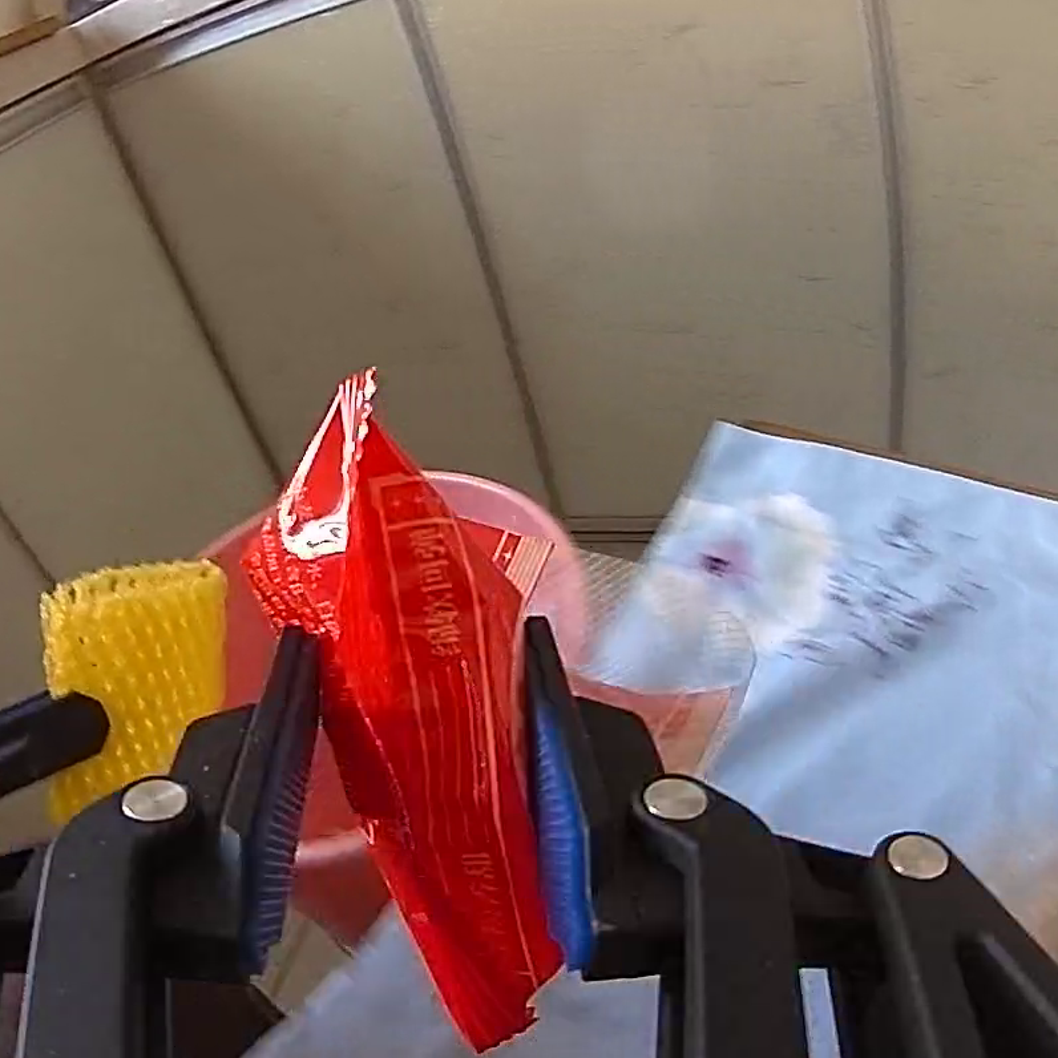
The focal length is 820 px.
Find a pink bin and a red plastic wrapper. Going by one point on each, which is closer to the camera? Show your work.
Pink bin: at (339, 887), depth ~ 27.7 cm
Red plastic wrapper: at (360, 557), depth ~ 10.4 cm
Depths: 10.4 < 27.7
Closer to the camera: red plastic wrapper
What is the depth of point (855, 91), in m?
0.565
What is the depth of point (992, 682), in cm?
23.0
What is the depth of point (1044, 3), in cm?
44.0
